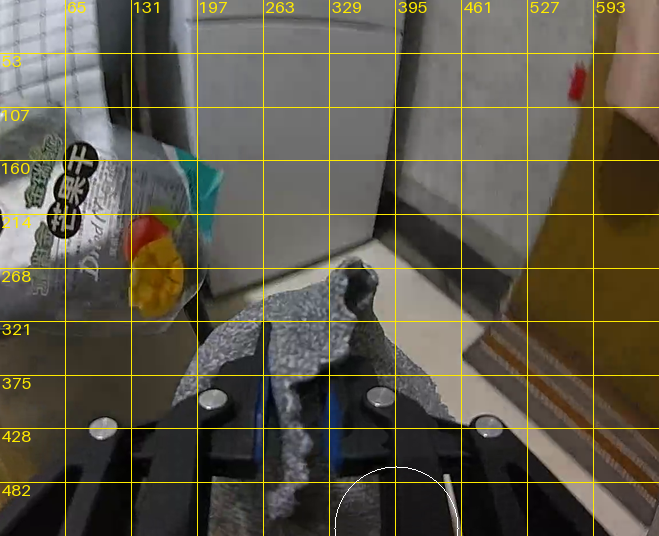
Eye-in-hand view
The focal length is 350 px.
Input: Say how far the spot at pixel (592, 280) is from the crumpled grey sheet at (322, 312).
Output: About 73.1 centimeters
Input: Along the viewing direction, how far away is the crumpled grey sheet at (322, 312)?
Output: About 10.1 centimeters
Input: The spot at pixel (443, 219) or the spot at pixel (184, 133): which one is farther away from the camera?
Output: The spot at pixel (443, 219)
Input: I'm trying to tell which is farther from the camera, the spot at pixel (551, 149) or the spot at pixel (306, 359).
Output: The spot at pixel (551, 149)
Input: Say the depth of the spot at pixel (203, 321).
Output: About 31.6 centimeters
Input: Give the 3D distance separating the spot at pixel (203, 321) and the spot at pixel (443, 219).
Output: About 75.9 centimeters
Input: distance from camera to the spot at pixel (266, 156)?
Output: About 65.7 centimeters
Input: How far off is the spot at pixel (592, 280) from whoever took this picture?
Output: About 58.1 centimeters
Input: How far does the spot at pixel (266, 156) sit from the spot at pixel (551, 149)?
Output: About 59.9 centimeters
